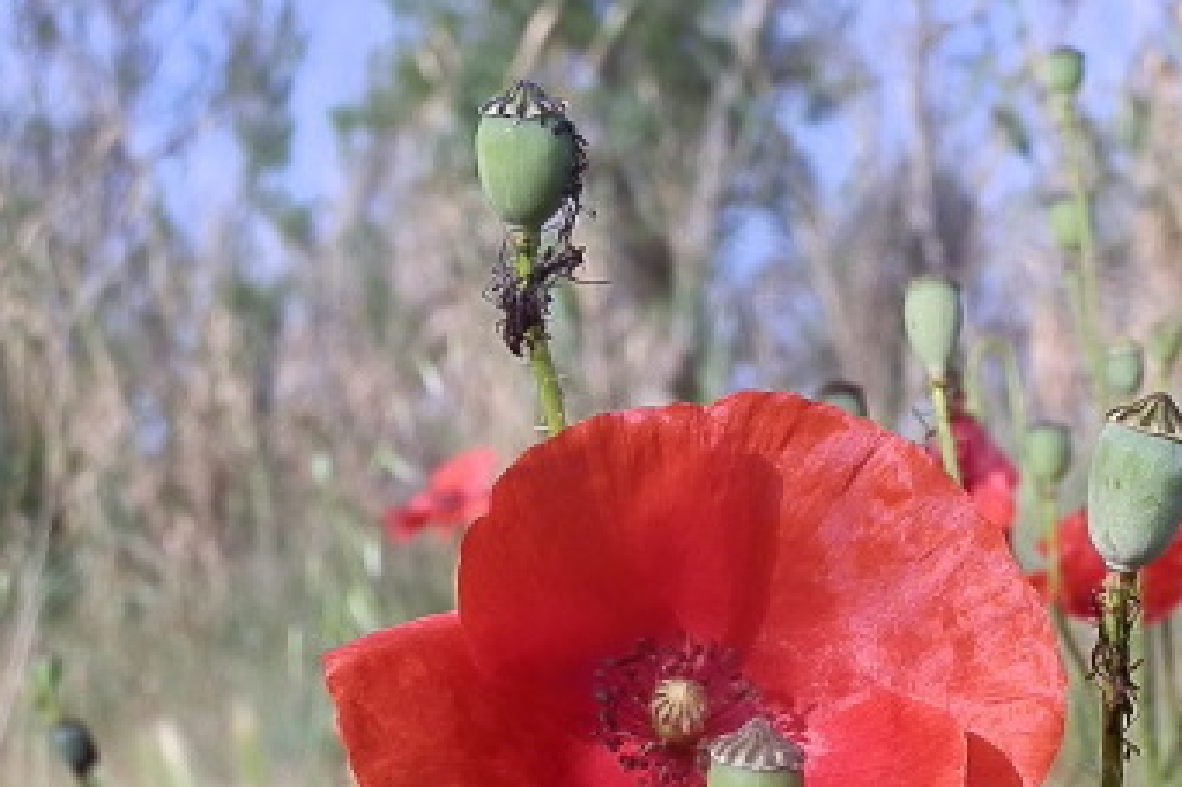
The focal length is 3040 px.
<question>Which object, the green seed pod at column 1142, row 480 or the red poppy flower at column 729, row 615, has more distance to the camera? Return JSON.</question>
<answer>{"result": "red poppy flower"}</answer>
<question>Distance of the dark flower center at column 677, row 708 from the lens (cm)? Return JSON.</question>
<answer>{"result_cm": 30.4}</answer>
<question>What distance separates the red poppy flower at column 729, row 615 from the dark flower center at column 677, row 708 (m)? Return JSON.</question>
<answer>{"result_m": 0.012}</answer>
